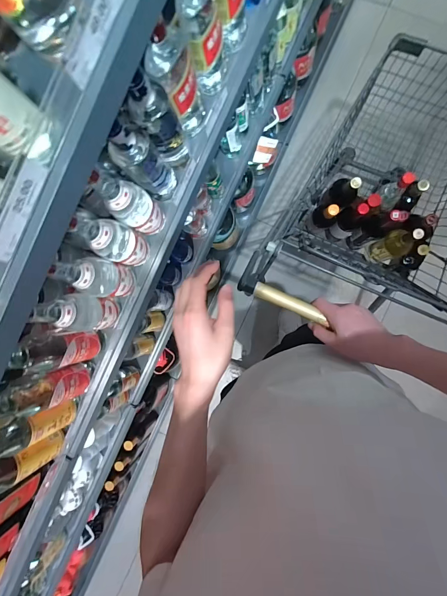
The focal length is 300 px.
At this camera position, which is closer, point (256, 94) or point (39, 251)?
point (39, 251)

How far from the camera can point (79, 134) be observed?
31.8 centimetres

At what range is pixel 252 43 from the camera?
62.4 cm

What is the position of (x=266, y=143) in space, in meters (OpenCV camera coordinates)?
(0.163, -0.585, 1.120)

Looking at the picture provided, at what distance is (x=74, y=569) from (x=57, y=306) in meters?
1.341

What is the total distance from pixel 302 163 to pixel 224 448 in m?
1.353

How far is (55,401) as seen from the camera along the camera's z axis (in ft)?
1.778

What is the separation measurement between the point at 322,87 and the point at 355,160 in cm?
54.6

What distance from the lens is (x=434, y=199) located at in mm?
940

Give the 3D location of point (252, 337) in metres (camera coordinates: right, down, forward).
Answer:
(0.138, 0.192, 1.437)

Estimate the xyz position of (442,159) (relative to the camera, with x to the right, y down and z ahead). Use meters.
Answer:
(0.703, -0.444, 0.954)

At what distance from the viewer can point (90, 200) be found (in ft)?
1.887

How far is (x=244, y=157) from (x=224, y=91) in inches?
14.92

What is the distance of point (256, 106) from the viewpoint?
910 mm

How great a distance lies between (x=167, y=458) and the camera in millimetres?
379

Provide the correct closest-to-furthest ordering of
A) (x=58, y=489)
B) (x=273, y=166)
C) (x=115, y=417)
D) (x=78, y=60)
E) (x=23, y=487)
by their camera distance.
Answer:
1. (x=78, y=60)
2. (x=23, y=487)
3. (x=58, y=489)
4. (x=115, y=417)
5. (x=273, y=166)

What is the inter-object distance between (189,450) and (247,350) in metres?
1.071

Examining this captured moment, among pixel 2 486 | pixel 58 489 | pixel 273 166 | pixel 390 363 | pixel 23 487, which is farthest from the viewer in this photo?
pixel 273 166

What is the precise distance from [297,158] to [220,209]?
66.5 centimetres

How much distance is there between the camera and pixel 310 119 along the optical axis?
135.4 centimetres

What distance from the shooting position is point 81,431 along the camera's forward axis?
66.6 centimetres

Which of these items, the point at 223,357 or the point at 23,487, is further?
the point at 23,487

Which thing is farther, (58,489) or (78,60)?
(58,489)
